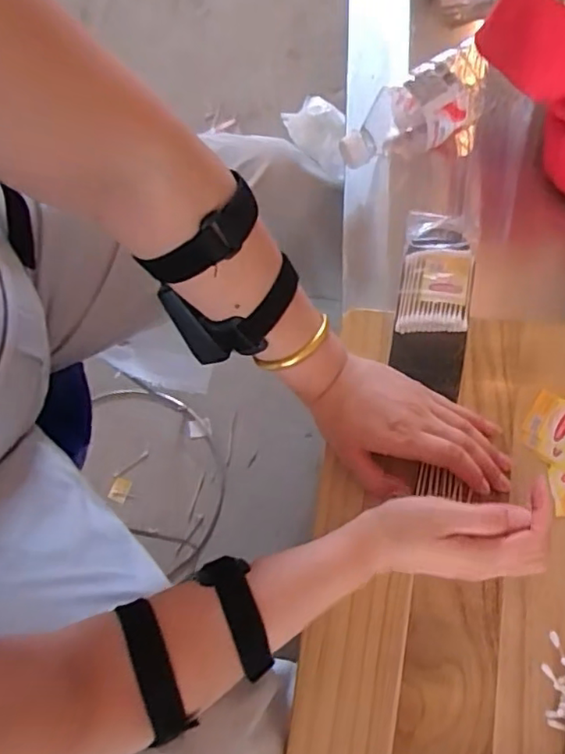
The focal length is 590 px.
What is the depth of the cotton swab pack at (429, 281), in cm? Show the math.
Endpoints: (440, 214), (428, 333)
Physical span ≈ 10.4 cm
Span in pixels = sqrt((440 - 428)^2 + (333 - 214)^2) = 120 px
Depth = focal length * physical span / span in pixels = 590 * 10.4 / 120 = 51.1 cm
